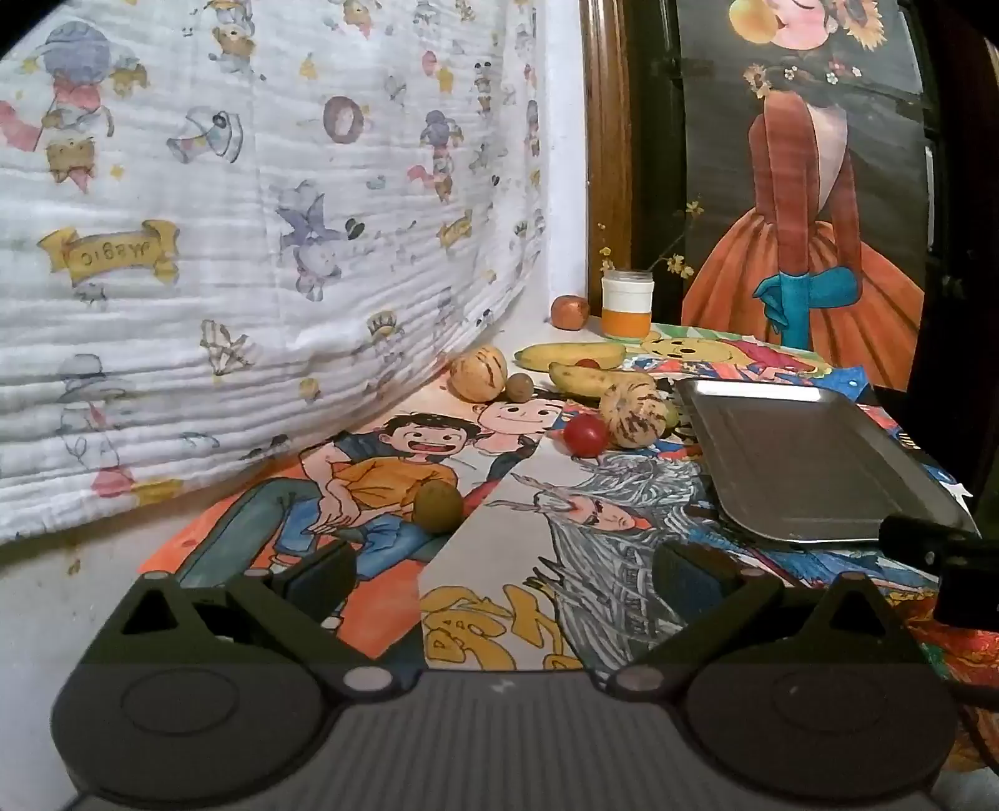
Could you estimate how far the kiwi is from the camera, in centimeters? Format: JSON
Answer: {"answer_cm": 23.9}
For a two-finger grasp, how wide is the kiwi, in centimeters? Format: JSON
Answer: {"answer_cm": 2.7}
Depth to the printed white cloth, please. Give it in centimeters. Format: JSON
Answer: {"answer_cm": 20.9}
